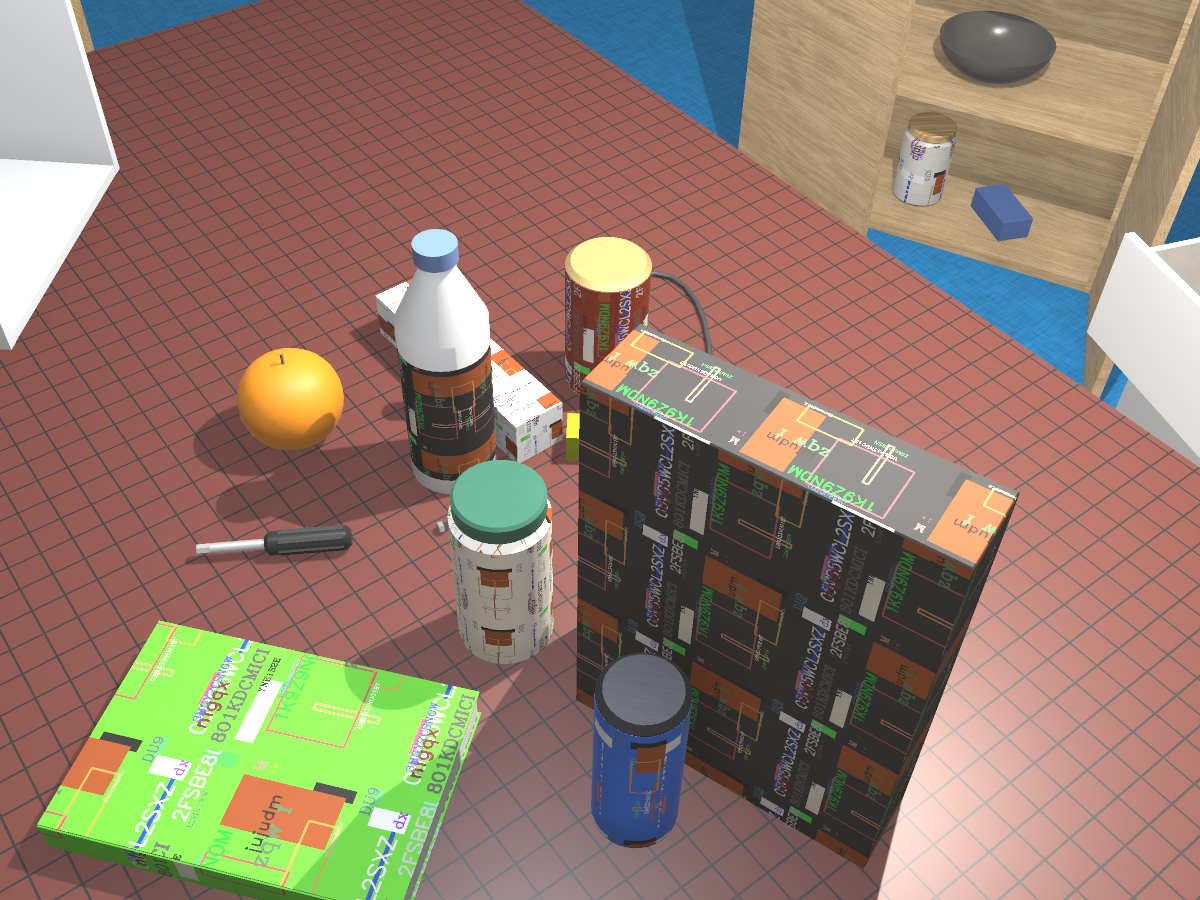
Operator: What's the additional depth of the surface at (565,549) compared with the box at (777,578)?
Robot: Something like 28.9 cm.
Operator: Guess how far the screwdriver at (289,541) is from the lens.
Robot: Somewhere near 90.5 cm.
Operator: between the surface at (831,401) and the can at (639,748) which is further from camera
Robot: The surface at (831,401) is further.
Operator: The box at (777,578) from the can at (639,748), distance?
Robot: Just about 12.4 cm.
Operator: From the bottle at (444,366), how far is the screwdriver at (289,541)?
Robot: approx 17.1 cm
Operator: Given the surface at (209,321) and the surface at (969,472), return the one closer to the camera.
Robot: The surface at (969,472) sits closer.
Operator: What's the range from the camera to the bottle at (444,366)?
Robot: 86.9 cm, roughly.
